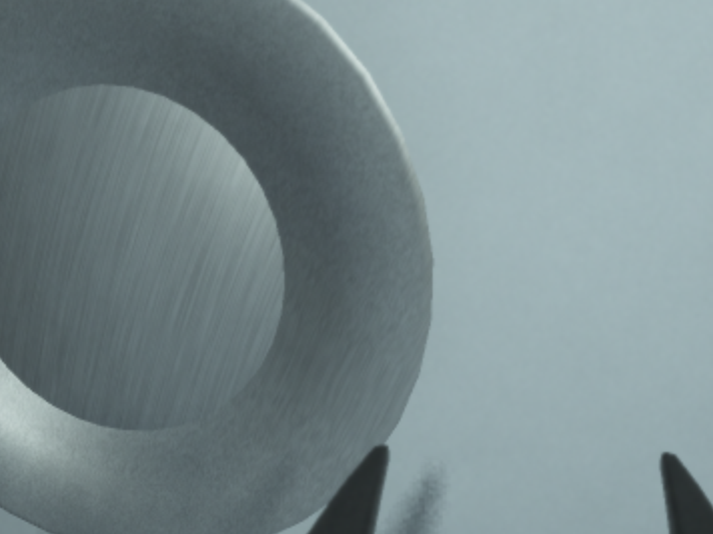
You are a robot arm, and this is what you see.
- I want to know how far the surface at x=283, y=157 is from the camera.
1: 14 in
2: 4 in
3: 8 in
- 3
- Give me the depth of the plate at x=135, y=243.
1: 8 in
2: 5 in
- 1
- Figure out whether the surface at x=149, y=371 or the surface at x=529, y=63 is nearer the camera.
1: the surface at x=149, y=371
2: the surface at x=529, y=63
- 2
- Could you estimate how far the surface at x=665, y=337 is from the camera?
1: 4 in
2: 9 in
- 2
- what depth is the surface at x=211, y=449 at
1: 6 in
2: 3 in
3: 9 in
- 3
- Tell me if the surface at x=551, y=223 is beyond 6 in from the camera.
1: Yes
2: No
- 1
